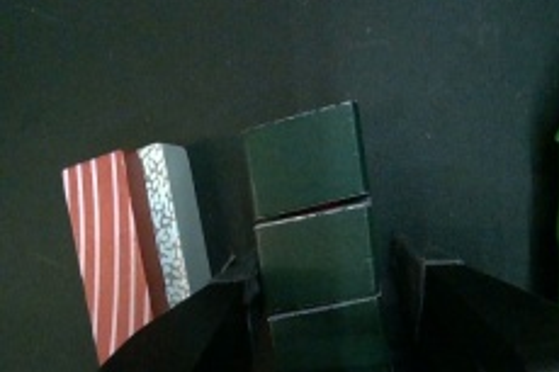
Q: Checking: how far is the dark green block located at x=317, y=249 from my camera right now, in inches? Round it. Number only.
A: 5
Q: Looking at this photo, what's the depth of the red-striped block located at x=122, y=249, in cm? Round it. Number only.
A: 14
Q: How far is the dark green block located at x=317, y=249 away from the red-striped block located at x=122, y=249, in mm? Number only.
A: 72
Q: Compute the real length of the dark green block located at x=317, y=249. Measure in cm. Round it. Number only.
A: 4
